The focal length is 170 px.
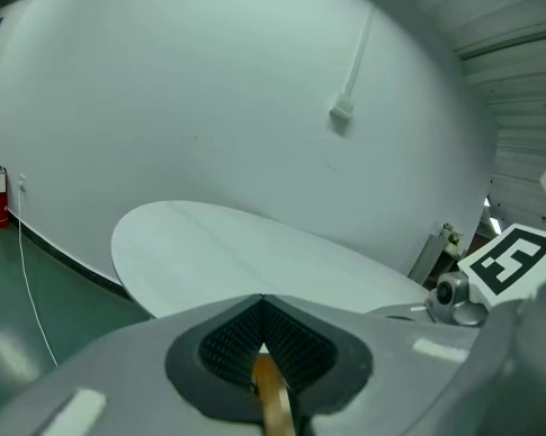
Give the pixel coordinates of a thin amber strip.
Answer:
(275, 416)

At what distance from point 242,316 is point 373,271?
2.168ft

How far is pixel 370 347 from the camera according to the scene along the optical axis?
0.052 m

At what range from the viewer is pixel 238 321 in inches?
3.08

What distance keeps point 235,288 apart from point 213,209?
1.176 feet

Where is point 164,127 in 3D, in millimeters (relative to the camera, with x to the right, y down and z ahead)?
(-421, -355, 538)

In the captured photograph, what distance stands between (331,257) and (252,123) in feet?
1.884

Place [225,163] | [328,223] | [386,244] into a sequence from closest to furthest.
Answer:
1. [225,163]
2. [328,223]
3. [386,244]

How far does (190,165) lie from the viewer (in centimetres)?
60.3

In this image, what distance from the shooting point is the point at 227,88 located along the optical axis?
537 mm

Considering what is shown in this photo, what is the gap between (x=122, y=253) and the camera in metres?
0.186

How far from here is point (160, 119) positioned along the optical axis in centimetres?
52.5

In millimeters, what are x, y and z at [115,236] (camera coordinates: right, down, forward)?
(-247, 33, 206)

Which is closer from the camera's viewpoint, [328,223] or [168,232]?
[168,232]

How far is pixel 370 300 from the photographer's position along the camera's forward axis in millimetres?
360

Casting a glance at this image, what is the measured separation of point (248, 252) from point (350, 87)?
2.636 feet

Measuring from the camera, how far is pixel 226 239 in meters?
0.375

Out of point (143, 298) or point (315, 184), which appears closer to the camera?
point (143, 298)
